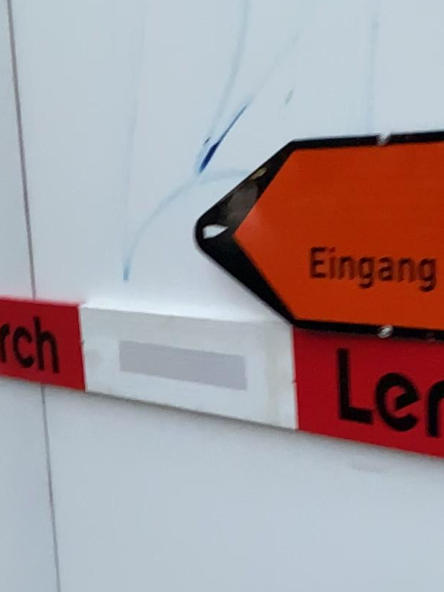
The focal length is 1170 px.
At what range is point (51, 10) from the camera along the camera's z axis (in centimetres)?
192

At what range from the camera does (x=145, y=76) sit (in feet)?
5.83

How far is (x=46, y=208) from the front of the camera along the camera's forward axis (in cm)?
201

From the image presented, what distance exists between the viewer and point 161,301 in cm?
181

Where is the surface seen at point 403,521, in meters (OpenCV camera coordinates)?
(0.23, 0.29, 1.47)

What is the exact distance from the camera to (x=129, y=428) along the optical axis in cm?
192

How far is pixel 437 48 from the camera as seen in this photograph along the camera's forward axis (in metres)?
1.35

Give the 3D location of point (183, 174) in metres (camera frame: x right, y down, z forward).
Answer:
(-0.06, -0.18, 1.74)

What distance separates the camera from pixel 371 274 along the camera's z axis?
4.71 feet

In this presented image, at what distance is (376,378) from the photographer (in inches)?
57.5

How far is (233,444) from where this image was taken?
5.66ft

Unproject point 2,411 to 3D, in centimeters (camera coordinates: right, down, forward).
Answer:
(-41, 22, 222)
